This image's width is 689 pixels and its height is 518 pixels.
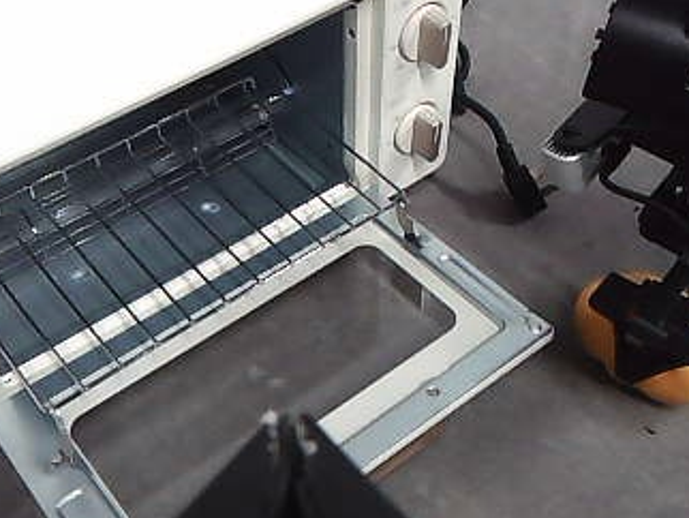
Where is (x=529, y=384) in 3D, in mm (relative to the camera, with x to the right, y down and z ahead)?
(112, 76, 600)

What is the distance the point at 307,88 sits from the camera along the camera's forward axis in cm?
64.2

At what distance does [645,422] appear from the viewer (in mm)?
582

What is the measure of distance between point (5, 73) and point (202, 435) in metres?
0.237

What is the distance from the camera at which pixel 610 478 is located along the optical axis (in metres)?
0.557

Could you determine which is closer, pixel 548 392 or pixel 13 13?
pixel 13 13

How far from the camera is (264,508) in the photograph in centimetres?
10.1

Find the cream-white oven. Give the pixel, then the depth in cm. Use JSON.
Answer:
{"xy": [105, 18], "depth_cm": 50.7}

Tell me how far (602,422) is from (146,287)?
287 millimetres

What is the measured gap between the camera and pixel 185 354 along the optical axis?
61.5cm

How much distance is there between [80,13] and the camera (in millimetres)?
510

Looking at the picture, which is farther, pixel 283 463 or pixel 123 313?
pixel 123 313

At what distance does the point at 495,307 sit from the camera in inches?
23.12

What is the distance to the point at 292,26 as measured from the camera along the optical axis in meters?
0.509

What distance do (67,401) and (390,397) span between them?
18.2 cm

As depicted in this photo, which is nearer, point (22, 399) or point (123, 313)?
point (22, 399)

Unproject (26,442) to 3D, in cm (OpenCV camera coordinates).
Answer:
(-17.3, 10.0, 52.3)

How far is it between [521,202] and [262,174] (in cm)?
18.3
